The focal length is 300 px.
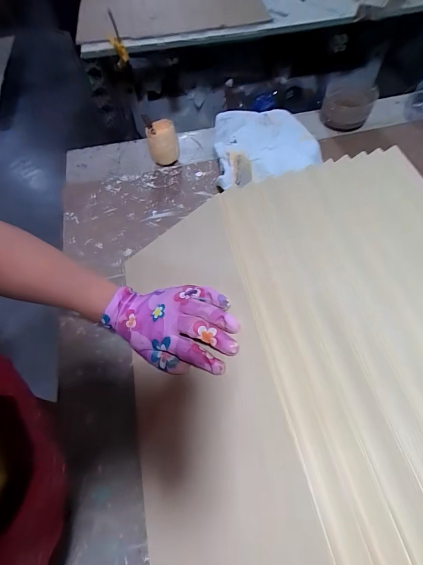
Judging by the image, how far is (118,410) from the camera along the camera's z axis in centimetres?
39.0

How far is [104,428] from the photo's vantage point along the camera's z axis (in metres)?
0.38

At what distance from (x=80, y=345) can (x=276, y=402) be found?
0.958 feet

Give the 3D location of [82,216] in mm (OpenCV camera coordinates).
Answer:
(-250, -128, 581)

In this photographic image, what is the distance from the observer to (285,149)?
61.8 cm

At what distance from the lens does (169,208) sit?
57.5cm

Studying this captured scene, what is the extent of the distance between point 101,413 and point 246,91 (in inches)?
67.44

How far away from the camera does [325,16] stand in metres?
1.00

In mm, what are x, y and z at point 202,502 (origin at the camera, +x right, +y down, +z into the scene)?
(-9, 219, 300)

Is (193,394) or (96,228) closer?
(193,394)

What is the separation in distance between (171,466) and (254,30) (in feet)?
4.22

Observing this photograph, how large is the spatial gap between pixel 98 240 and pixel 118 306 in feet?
0.70

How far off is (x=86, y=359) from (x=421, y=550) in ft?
1.34

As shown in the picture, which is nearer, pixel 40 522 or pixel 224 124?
pixel 40 522

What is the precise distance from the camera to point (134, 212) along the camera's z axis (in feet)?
1.88

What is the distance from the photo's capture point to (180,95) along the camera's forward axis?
153.3 centimetres

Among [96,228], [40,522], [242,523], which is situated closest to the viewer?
[40,522]

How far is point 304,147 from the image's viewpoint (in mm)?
623

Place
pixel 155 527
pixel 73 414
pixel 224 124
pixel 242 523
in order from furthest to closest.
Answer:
pixel 224 124 → pixel 73 414 → pixel 155 527 → pixel 242 523

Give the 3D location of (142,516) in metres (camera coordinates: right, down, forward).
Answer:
(-0.078, 0.262, 0.338)

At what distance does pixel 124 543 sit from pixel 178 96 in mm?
1731

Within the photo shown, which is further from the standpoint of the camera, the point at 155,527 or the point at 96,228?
the point at 96,228

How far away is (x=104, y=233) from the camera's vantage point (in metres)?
0.55
